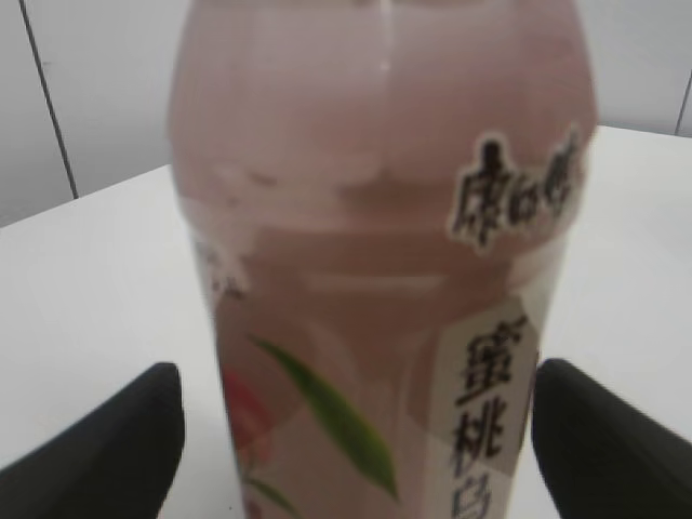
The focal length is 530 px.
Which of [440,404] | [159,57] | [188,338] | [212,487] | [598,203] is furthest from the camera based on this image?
[159,57]

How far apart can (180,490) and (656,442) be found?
6.58 inches

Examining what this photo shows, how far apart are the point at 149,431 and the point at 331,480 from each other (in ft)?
0.124

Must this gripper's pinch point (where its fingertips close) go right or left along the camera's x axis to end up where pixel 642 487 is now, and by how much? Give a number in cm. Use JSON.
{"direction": "right", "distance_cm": 4.1}

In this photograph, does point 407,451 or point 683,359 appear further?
point 683,359

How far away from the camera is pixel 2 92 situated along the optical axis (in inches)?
17.62

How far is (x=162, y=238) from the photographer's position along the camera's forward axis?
366mm

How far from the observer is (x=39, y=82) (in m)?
0.470

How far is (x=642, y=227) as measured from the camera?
14.37 inches

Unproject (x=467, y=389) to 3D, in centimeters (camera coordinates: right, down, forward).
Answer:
(1.8, 2.2, 7.9)

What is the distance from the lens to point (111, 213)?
1.321 feet

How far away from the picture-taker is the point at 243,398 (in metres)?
0.087

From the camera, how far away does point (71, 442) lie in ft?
0.277

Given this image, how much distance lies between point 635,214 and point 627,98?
0.238 meters

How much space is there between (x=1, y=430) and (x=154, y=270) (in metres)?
0.125

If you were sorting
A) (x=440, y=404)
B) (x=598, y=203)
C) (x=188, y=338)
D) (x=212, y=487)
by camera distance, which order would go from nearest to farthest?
(x=440, y=404) → (x=212, y=487) → (x=188, y=338) → (x=598, y=203)

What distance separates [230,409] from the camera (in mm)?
93

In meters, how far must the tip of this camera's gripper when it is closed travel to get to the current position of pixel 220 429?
0.120

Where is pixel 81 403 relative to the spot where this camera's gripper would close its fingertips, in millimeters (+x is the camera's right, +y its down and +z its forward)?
(-118, 35, 113)

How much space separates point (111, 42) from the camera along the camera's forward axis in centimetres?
51.1

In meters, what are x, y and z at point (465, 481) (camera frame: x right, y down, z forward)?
(0.020, 0.040, 0.090)

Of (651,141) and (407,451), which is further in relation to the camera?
(651,141)

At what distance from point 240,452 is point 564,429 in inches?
2.44

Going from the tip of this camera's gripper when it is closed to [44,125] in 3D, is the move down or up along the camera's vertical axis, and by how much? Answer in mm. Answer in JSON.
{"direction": "up", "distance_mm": 140}

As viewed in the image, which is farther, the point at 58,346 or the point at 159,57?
the point at 159,57

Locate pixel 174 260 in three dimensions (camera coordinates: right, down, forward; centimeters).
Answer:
(-11.0, 1.2, 34.1)

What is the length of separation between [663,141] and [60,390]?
538 millimetres
